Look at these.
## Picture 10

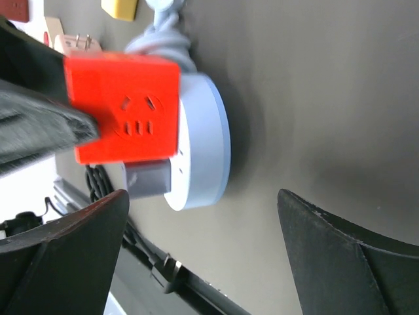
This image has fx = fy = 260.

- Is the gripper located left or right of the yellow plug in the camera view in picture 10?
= right
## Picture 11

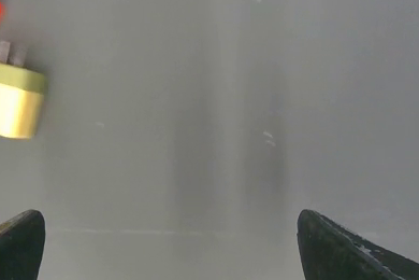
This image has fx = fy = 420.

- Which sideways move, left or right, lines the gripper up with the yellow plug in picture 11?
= left
